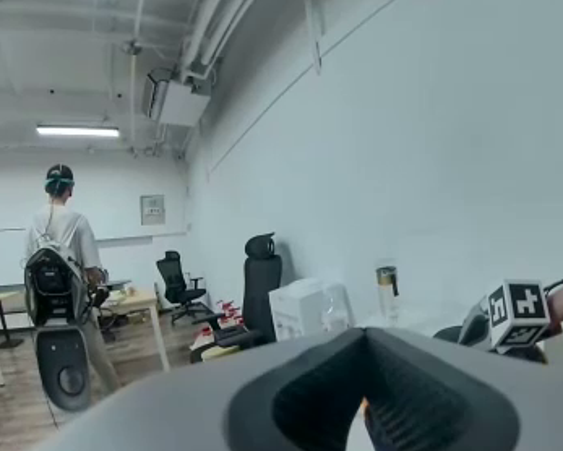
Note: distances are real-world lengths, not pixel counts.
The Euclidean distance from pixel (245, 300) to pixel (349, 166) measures 1.2m.
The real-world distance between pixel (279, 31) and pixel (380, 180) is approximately 1.6m.
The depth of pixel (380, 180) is 1.0m.
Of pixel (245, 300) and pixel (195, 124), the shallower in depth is pixel (245, 300).
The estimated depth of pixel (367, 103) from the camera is 1.0m.
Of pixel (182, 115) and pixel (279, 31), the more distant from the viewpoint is pixel (182, 115).
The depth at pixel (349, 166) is 1.1m.
